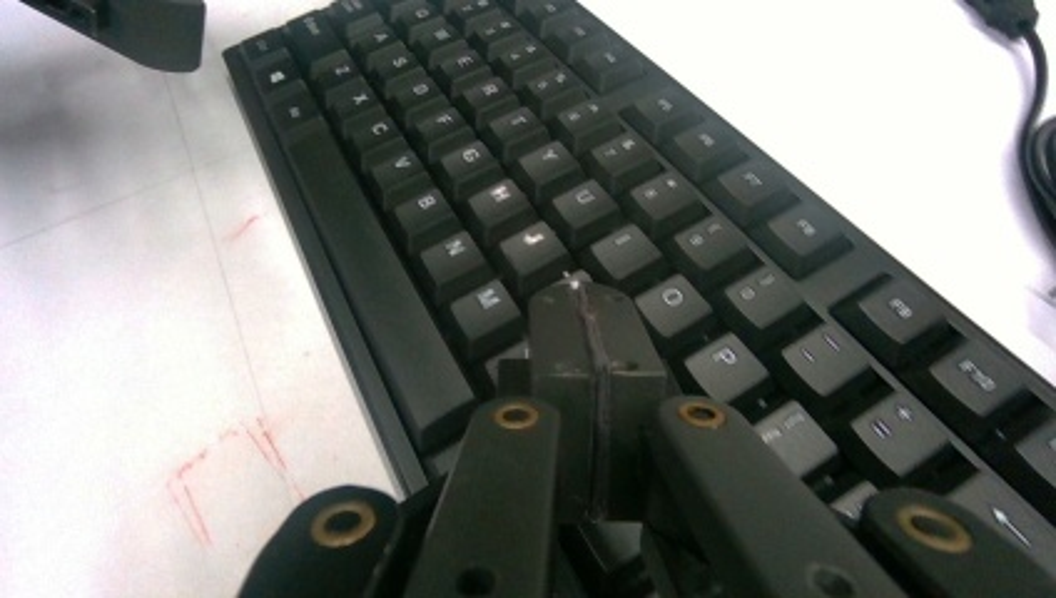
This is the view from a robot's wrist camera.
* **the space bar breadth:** 1.5 cm
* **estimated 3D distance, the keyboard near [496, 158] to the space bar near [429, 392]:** 7.8 cm
